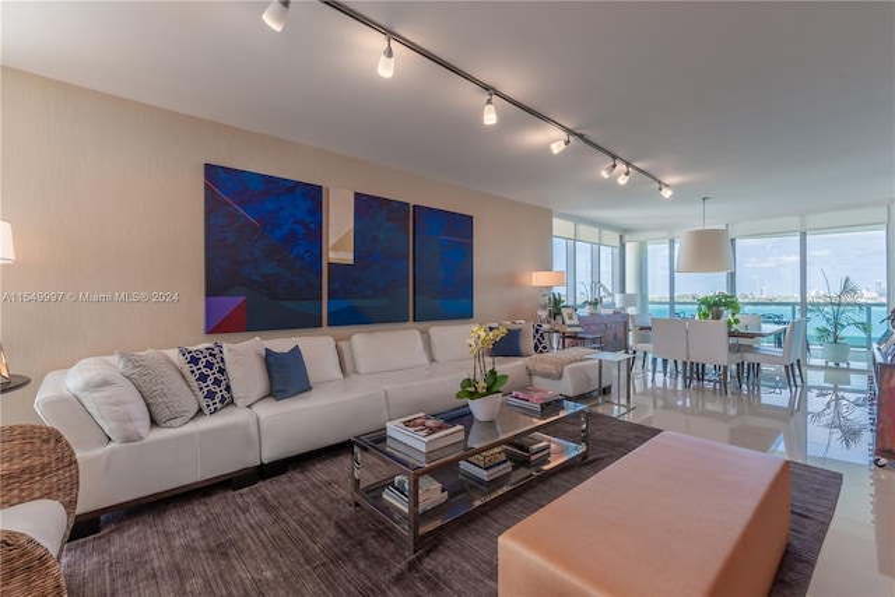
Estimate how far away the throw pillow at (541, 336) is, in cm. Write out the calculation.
Opposite edges: (535, 322), (543, 353)
Physical span ≈ 38.7 cm
Span in the image = √((543 − 535)² + (353 − 322)²) = 32 px
Focal length ≈ 390 px
Distance = focal length × physical span / span in the image = 390 × 38.7 / 32 = 471.7 cm
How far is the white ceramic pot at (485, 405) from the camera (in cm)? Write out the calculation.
Opposite edges: (467, 403), (502, 403)
Physical span ≈ 21.9 cm
Span in the image = 502 − 467 = 35 px
Distance = focal length × physical span / span in the image = 390 × 21.9 / 35 = 244.0 cm
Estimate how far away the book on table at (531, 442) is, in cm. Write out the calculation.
Opposite edges: (506, 449), (550, 437)
Physical span ≈ 31.7 cm
Span in the image = √((550 − 506)² + (449 − 437)²) = 46 px
Distance = focal length × physical span / span in the image = 390 × 31.7 / 46 = 268.8 cm
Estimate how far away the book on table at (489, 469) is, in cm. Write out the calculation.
Opposite edges: (459, 468), (512, 470)
Physical span ≈ 32.4 cm
Span in the image = √((512 − 459)² + (470 − 468)²) = 53 px
Distance = focal length × physical span / span in the image = 390 × 32.4 / 53 = 238.4 cm
